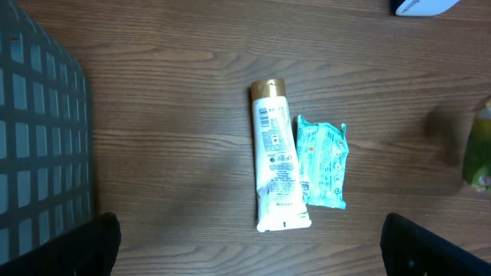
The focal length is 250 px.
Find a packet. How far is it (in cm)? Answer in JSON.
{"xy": [323, 150], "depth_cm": 35.6}
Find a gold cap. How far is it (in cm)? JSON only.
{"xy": [266, 88], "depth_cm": 33.3}
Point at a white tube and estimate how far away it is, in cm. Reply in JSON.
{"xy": [281, 209], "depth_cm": 34.0}
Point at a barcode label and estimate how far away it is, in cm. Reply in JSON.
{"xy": [263, 111], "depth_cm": 33.2}
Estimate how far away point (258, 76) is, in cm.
37.5
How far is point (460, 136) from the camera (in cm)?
41.4
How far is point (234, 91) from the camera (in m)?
0.370
